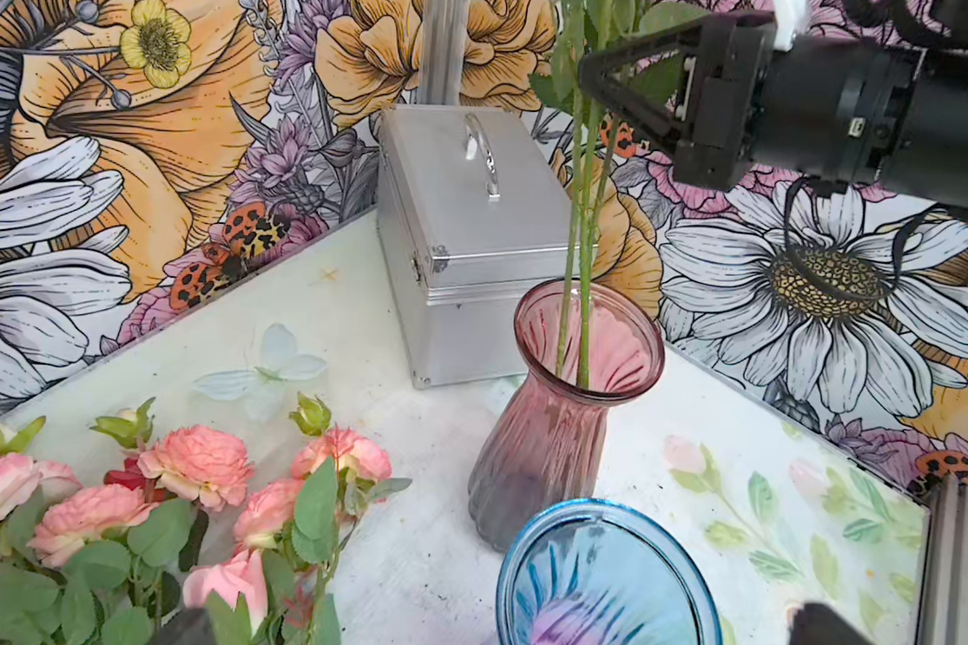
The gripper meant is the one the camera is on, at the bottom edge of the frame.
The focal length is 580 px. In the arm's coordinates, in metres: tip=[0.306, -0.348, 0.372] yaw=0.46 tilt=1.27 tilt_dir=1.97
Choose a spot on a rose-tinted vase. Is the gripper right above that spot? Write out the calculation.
Rose-tinted vase: at (550, 431)
Going straight down, the gripper lands: below the picture
Gap right in the picture ≈ 0.068 m
Gap up in the picture ≈ 0.201 m
Picture right, in the arm's axes = (cos(yaw), sin(yaw)) = (cos(0.46), sin(0.46)) = (0.896, 0.444)
Picture up, in the arm's axes = (-sin(yaw), cos(yaw)) = (-0.444, 0.896)
Move = gap right × picture right + gap up × picture up = 0.068 × (0.896, 0.444) + 0.201 × (-0.444, 0.896) = (-0.028, 0.210) m
Goal = tip + move = (0.306, -0.348) + (-0.028, 0.210) = (0.278, -0.138) m
Distance to move = √((-0.028)² + 0.210²) = 0.212 m
Lined up (within 0.02 m)? 0.212 ≥ 0.02, so no
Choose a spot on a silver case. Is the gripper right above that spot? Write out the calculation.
Silver case: at (470, 230)
Going straight down, the gripper lands: below the picture
Gap right in the picture ≈ 0.004 m
Gap up in the picture ≈ 0.383 m
Picture right, in the arm's axes = (cos(yaw), sin(yaw)) = (cos(0.46), sin(0.46)) = (0.896, 0.444)
Picture up, in the arm's axes = (-sin(yaw), cos(yaw)) = (-0.444, 0.896)
Move = gap right × picture right + gap up × picture up = 0.004 × (0.896, 0.444) + 0.383 × (-0.444, 0.896) = (-0.166, 0.345) m
Goal = tip + move = (0.306, -0.348) + (-0.166, 0.345) = (0.140, -0.003) m
Distance to move = √((-0.166)² + 0.345²) = 0.383 m
Lined up (within 0.02 m)? 0.383 ≥ 0.02, so no
